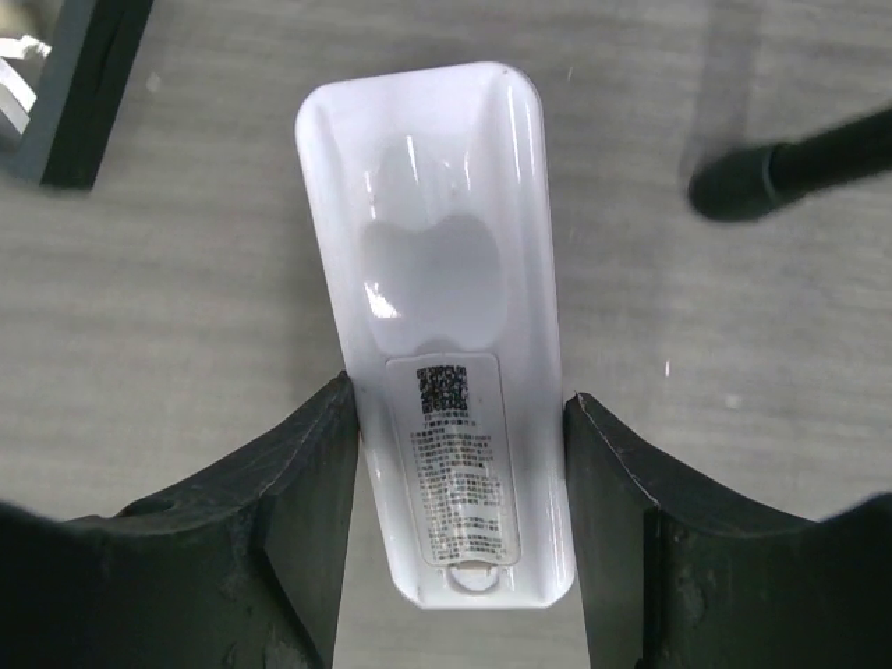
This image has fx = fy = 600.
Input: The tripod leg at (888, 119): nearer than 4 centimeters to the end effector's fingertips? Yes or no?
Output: No.
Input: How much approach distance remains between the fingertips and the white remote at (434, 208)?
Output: 17 millimeters ahead.
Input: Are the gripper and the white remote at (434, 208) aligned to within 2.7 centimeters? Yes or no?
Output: No.
